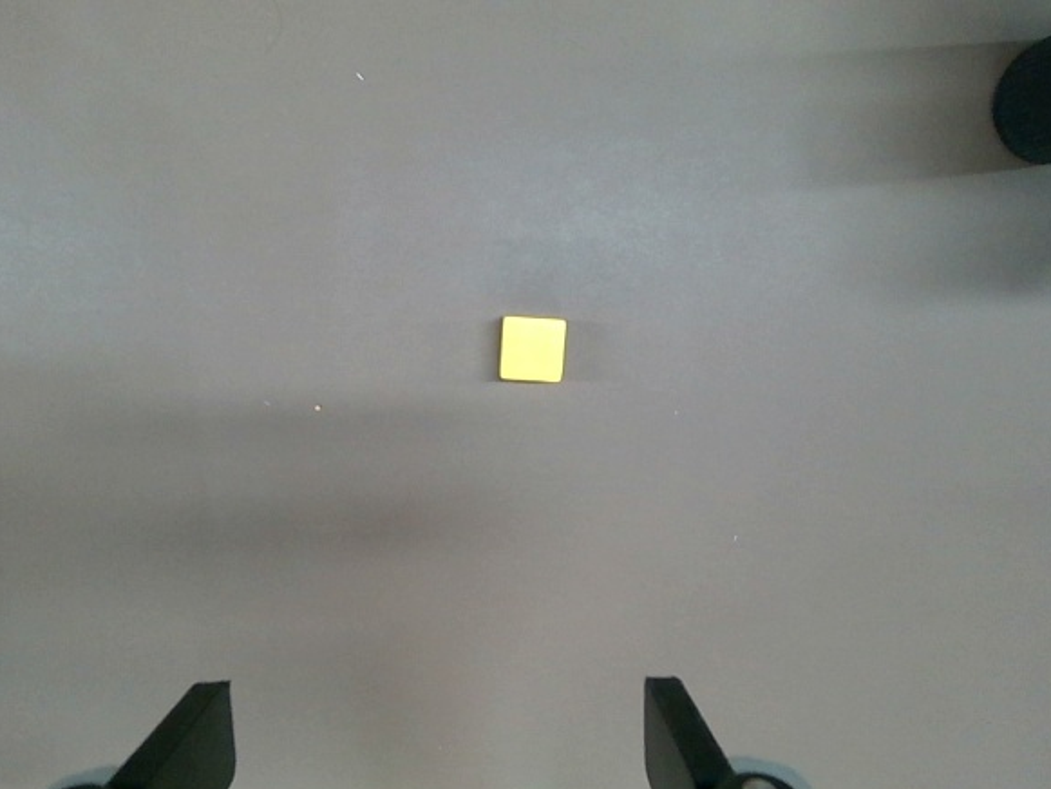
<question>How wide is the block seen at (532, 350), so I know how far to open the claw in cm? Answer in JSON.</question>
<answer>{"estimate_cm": 5.2}</answer>
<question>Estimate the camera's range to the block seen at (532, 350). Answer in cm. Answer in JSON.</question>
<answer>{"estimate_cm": 55.9}</answer>
